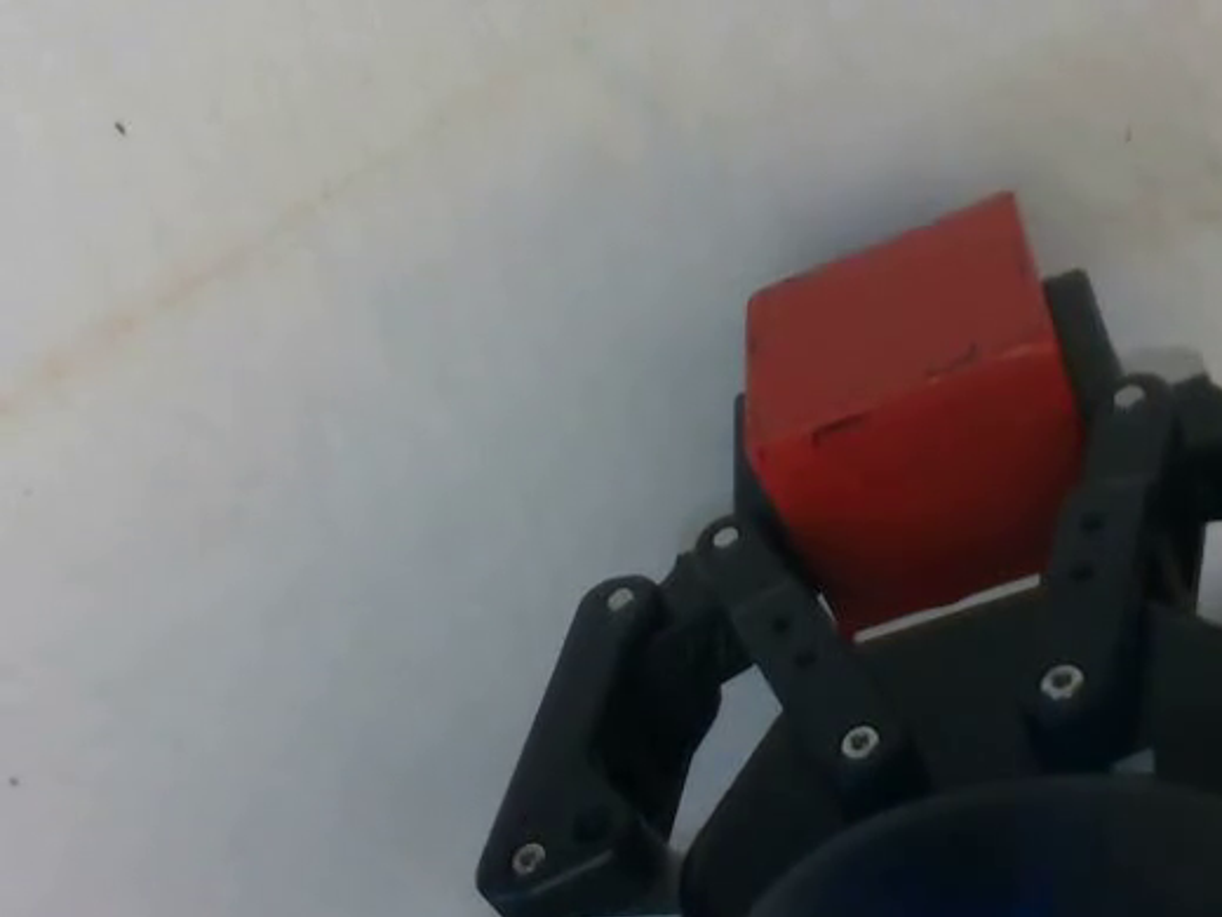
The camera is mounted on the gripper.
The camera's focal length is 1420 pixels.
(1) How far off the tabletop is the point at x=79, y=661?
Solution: 0.0 centimeters
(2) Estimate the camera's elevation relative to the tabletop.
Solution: 26.5 centimeters
